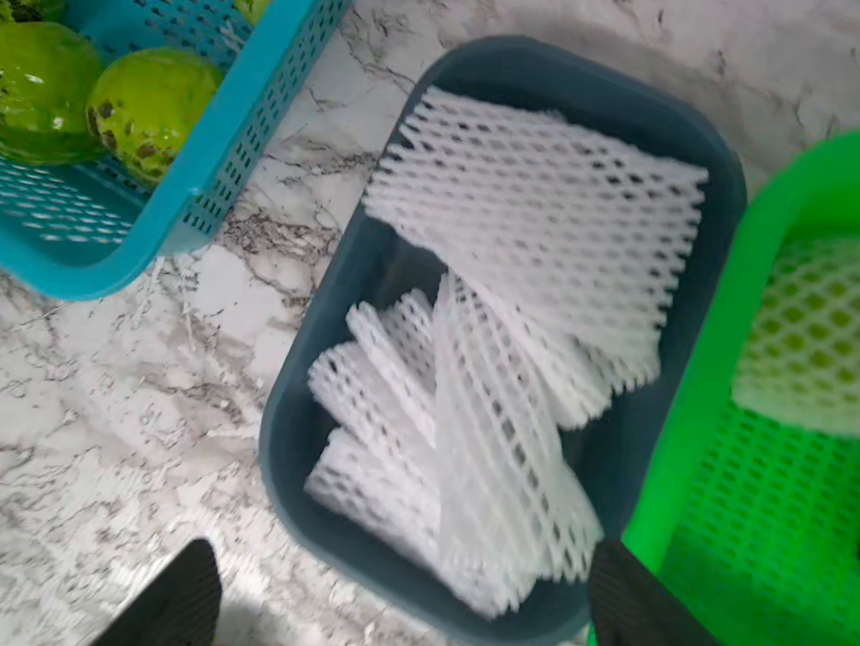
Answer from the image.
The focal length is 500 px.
**Check the distance from my fingertips to the green basket at pixel [741, 475]. In cm, please.**
The Euclidean distance from the gripper fingertips to the green basket at pixel [741, 475] is 24.7 centimeters.

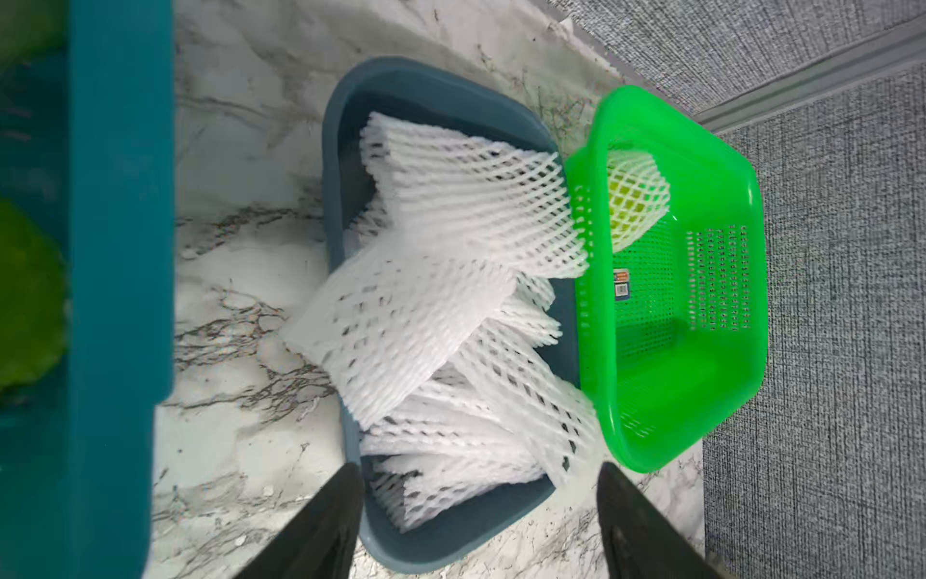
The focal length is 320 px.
**Check the distance from my fingertips to the grey-blue tray at pixel [425, 542]. In cm, please.**
The Euclidean distance from the gripper fingertips to the grey-blue tray at pixel [425, 542] is 9.9 centimeters.

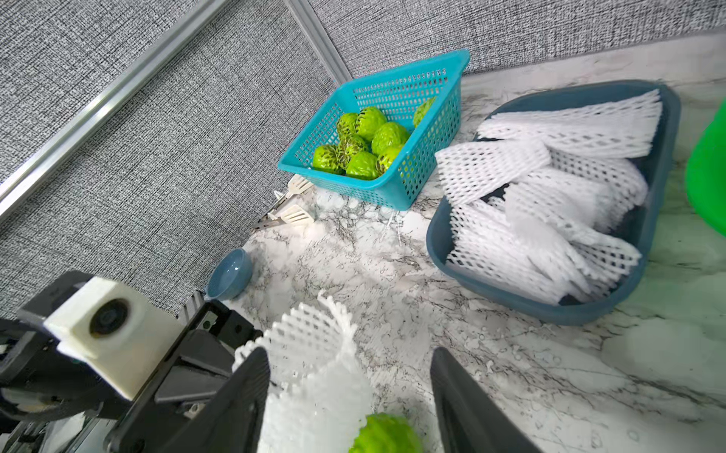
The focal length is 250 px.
**Check the distance from my fingertips to the apple at pixel [385, 433]. In cm, please.**
The Euclidean distance from the gripper fingertips to the apple at pixel [385, 433] is 17.2 centimeters.

